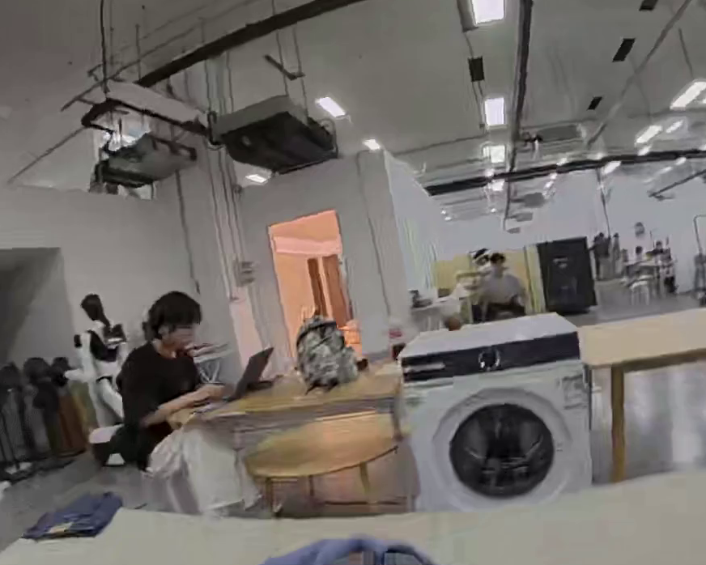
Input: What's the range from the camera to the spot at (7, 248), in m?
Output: 4.124
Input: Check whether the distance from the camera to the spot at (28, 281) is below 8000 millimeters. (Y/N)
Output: Y
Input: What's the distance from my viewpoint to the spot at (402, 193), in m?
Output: 7.260
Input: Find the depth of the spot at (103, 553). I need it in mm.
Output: 892
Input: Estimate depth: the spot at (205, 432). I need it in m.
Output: 1.751
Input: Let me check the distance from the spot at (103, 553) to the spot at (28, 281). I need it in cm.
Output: 534.9
